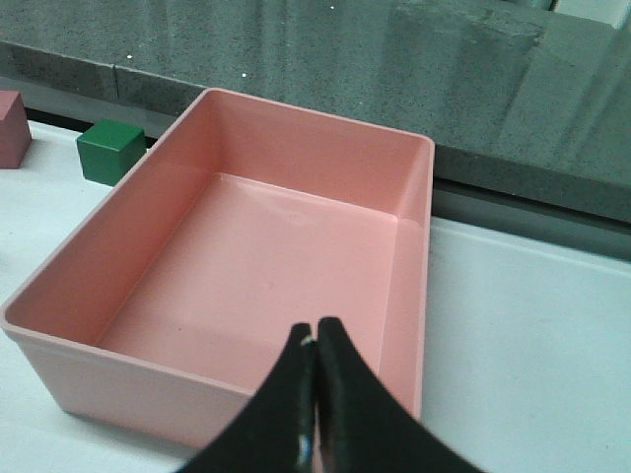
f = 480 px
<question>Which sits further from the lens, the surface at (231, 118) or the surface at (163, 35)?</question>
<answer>the surface at (163, 35)</answer>
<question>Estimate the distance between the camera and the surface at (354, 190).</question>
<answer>0.540 metres</answer>
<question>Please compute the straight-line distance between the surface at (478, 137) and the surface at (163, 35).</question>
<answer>0.393 metres</answer>
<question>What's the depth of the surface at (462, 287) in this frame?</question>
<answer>0.483 metres</answer>
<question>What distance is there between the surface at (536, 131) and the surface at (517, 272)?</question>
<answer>0.166 metres</answer>
